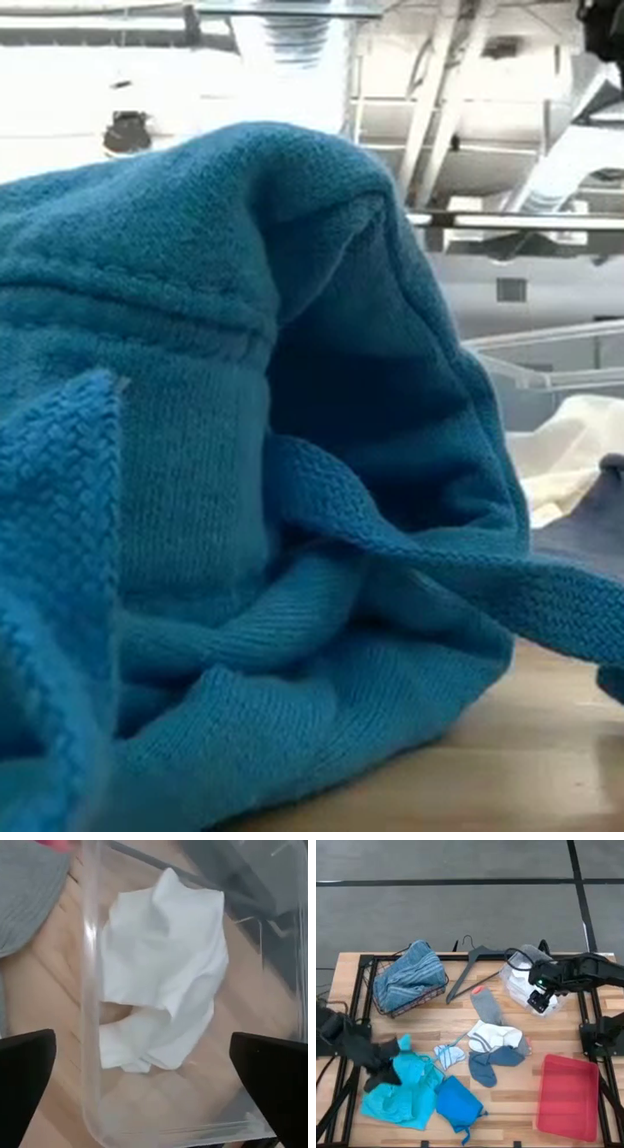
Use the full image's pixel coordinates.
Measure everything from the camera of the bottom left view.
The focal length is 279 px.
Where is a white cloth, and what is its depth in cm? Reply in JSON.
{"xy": [166, 968], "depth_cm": 26.6}
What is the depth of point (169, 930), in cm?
26.4
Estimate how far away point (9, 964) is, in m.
0.320
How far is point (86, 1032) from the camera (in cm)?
33.2
